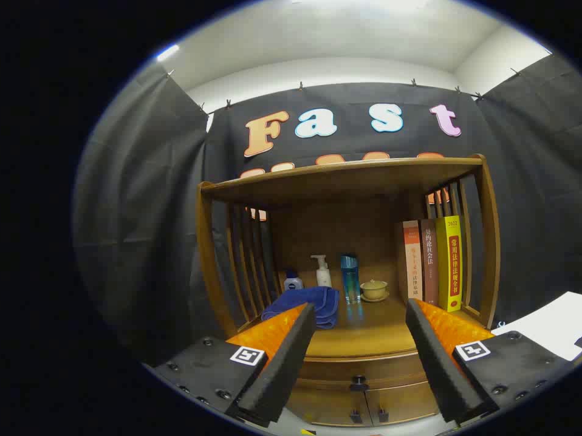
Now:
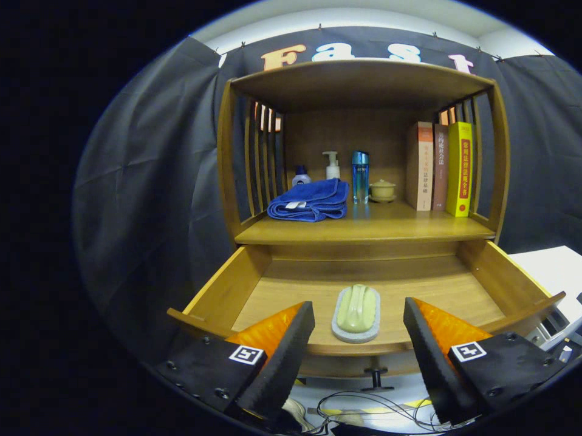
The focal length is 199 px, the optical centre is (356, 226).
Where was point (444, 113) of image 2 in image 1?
[431, 197]
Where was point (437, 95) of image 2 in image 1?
[422, 183]
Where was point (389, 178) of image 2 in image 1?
[380, 276]
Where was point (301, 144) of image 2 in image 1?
[289, 242]
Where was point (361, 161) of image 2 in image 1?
[350, 265]
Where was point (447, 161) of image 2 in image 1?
[436, 260]
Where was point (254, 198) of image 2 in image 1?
[246, 304]
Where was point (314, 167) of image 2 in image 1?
[305, 269]
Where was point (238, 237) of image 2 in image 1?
hidden
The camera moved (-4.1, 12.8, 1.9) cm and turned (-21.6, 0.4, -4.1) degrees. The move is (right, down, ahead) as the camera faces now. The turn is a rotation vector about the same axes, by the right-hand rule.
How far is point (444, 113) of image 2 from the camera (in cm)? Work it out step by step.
Match in image 1: (431, 197)
Lens distortion: too large to triangulate
Depth by eye ≈ 53.1 cm
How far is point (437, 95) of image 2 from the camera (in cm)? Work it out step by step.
Match in image 1: (422, 183)
Lens distortion: too large to triangulate
Depth by eye ≈ 39.2 cm
